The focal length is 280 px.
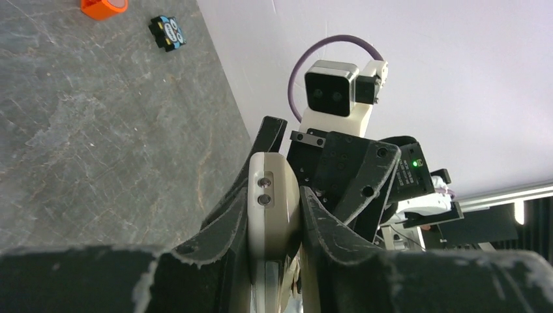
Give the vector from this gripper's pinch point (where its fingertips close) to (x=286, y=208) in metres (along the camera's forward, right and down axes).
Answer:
(-0.040, 0.004, 0.001)

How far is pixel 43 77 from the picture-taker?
0.263 metres

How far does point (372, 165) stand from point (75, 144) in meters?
0.281

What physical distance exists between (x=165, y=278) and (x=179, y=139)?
44.0cm

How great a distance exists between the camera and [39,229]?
0.229 m

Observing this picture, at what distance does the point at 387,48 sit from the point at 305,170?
552 millimetres

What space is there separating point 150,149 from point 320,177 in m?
0.255

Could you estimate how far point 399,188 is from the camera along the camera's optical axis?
0.280 meters

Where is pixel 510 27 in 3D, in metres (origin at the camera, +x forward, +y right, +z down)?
(0.622, 0.511, -0.289)

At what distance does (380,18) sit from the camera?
0.653 metres

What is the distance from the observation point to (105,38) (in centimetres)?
35.0

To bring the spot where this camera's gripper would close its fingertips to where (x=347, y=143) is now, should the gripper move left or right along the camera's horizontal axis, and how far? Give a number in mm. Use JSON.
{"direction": "right", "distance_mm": 57}

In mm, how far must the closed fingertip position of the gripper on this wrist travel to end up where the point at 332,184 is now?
95

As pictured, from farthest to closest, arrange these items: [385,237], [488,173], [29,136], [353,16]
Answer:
1. [385,237]
2. [488,173]
3. [353,16]
4. [29,136]

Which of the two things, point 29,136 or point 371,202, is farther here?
point 29,136

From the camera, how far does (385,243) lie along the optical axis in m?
1.042

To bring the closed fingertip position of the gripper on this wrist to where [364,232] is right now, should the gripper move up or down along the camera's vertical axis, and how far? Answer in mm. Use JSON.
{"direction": "down", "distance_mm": 38}

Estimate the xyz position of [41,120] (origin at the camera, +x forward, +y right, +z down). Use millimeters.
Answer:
(252, -217, -33)

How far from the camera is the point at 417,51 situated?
2.197ft

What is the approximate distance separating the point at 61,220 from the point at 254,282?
23.1 cm

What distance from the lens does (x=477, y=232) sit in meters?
0.924

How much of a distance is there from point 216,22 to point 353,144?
60.8 cm

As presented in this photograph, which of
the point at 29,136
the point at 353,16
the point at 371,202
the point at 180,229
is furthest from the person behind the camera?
the point at 353,16

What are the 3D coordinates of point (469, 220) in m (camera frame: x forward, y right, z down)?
(0.918, 0.621, 0.209)

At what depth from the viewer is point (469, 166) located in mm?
765

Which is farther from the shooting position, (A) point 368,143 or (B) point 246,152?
(B) point 246,152

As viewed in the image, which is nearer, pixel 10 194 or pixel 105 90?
pixel 10 194
